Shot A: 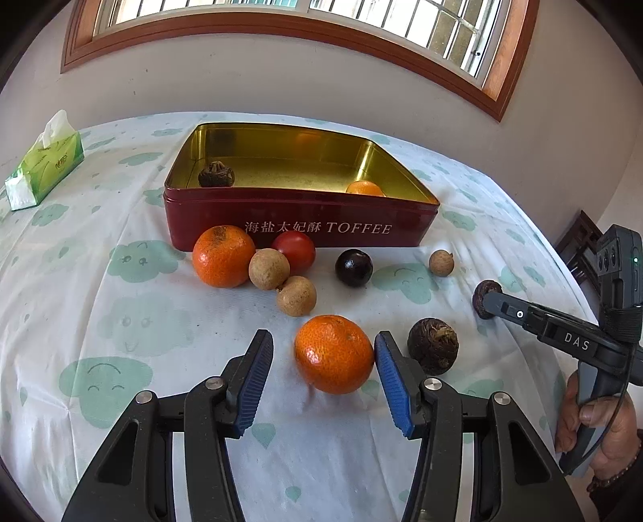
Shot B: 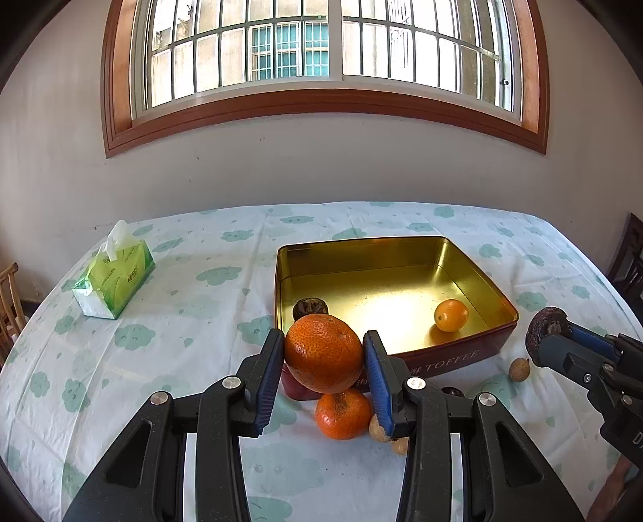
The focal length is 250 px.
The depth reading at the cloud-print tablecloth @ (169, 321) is 26 cm.
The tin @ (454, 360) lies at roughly 19 cm from the camera.
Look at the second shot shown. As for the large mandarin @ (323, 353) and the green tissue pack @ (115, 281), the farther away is the green tissue pack.
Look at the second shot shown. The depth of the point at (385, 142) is 60 cm.
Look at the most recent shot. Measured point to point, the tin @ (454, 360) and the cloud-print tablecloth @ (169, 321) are 32 cm apart.
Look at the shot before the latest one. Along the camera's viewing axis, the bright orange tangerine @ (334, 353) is 10 cm out.
